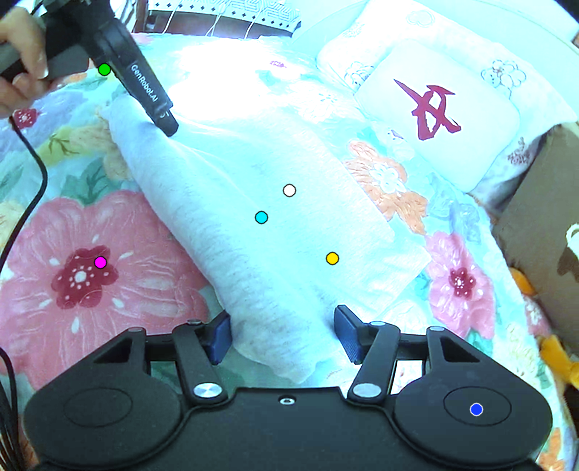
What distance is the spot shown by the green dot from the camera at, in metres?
0.286 meters.
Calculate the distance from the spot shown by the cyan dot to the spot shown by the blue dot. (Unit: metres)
0.166 meters.
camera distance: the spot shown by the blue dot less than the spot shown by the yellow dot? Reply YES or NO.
YES.
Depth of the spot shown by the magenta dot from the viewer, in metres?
0.146 meters.
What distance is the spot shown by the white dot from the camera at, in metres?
0.218 meters.
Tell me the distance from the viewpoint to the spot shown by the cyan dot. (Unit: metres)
0.185 meters.
